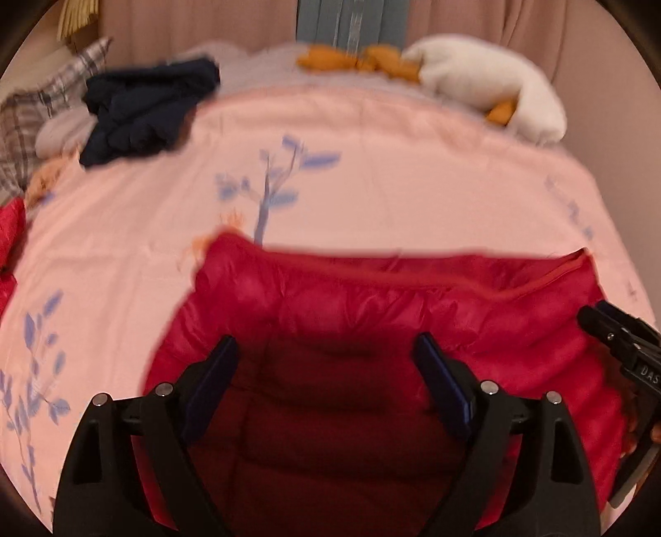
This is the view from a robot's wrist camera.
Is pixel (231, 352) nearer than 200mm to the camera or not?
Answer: yes
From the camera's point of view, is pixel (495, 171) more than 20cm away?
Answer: yes
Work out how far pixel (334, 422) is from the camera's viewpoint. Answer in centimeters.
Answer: around 10.9cm
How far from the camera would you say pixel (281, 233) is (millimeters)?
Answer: around 248mm
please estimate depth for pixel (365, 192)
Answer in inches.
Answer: around 11.8in
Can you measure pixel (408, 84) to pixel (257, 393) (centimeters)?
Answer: around 67.6cm
